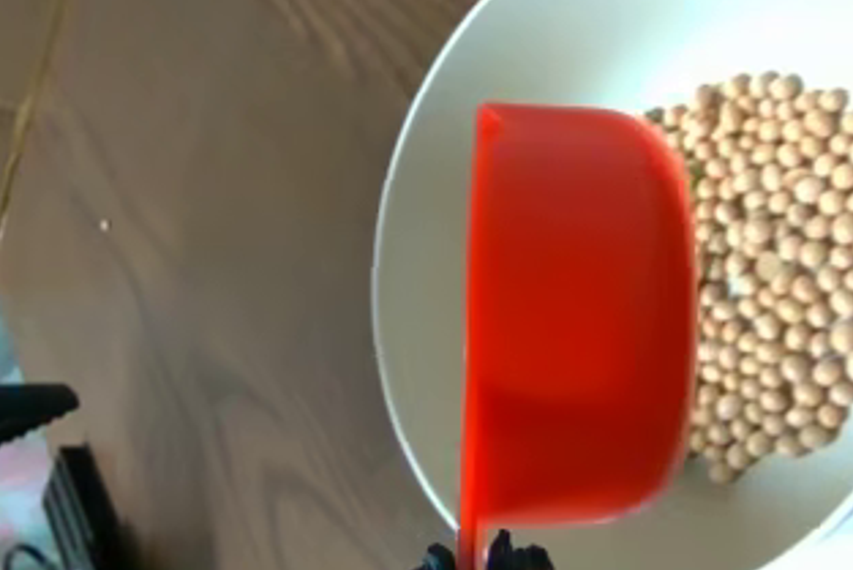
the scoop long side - 50 millimeters
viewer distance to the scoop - 98 millimeters
